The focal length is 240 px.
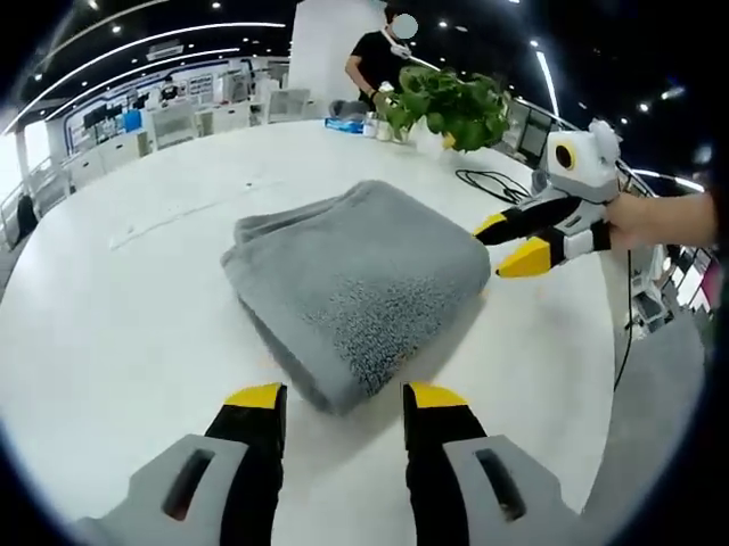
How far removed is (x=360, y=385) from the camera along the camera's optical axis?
0.328 feet

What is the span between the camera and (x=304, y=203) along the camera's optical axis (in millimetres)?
310

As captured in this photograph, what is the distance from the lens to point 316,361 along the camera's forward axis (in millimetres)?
104

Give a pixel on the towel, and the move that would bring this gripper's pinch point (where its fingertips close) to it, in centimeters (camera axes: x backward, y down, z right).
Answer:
[360, 279], offset (-1.8, -4.9, 0.5)

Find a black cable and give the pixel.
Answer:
(492, 179)

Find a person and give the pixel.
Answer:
[382, 64]

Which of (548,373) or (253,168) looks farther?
(253,168)

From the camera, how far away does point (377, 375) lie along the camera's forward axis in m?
0.10

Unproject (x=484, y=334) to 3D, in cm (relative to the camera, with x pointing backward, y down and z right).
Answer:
(-18.9, 5.2, 11.5)

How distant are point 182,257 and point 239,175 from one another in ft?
0.74

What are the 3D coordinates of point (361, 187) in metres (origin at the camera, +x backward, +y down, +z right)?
(-0.242, -0.094, 0.006)

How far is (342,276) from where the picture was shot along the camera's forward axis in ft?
0.47

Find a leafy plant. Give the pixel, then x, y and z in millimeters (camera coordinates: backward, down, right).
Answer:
(450, 104), at (-454, -432, 237)

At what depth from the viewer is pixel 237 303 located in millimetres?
181

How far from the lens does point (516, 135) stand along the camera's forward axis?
14.340 ft

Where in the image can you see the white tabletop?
(127, 306)

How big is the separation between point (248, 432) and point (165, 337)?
0.14m

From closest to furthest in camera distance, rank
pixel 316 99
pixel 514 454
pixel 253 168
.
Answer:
pixel 514 454 < pixel 253 168 < pixel 316 99

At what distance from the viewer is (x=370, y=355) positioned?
0.11 meters

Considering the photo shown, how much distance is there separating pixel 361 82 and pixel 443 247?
1472mm

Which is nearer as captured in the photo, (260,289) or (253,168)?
(260,289)

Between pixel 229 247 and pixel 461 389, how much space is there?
0.25 m
